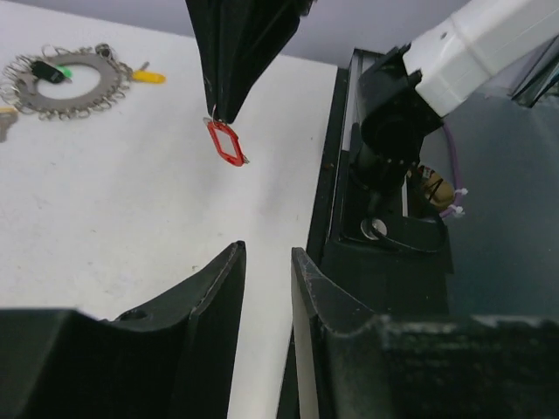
**Question:** What is the distance between the camera and the point at [194, 73]? [centimeters] A rough figure will do.
**Answer:** about 53 centimetres

**Question:** how far is the point at [339, 92] from the point at [167, 319] in real life
[centimeters] A rough figure will do.
**Answer:** about 53 centimetres

**Question:** How much distance separates the camera from the point at [374, 125]? [centimeters] A rough figure will do.
**Answer:** about 33 centimetres

